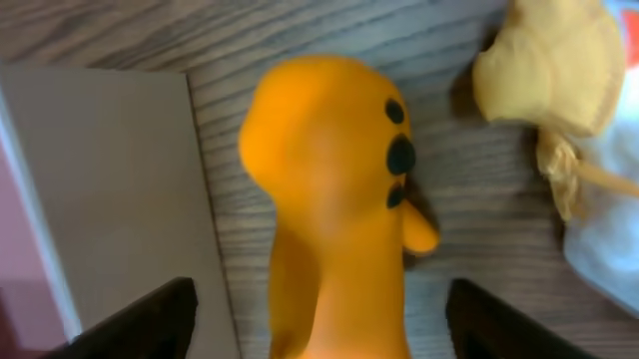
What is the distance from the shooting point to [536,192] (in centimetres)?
15.1

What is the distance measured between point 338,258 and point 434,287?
0.092 m

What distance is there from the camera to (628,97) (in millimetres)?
93

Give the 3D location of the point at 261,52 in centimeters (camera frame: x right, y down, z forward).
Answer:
(-2.7, -6.2, 15.9)

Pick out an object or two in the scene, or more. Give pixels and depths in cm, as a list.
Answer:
- orange animal toy (329,189): 10.3 cm

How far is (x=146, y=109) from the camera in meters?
0.138

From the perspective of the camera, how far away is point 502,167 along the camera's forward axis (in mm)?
151

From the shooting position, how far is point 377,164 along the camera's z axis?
0.101 metres

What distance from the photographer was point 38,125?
0.304ft

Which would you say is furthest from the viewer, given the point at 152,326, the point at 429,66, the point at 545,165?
the point at 429,66

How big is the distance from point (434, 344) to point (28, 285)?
28.2 centimetres

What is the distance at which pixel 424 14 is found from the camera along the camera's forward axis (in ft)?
0.461

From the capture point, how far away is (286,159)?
10.6 cm

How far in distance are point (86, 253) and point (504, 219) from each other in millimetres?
176

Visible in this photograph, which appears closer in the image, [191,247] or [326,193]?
[326,193]

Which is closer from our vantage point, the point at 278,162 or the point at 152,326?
the point at 152,326

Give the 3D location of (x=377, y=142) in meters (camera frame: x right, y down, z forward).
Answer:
(0.019, -0.011, 0.100)

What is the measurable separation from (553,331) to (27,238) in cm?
33.0
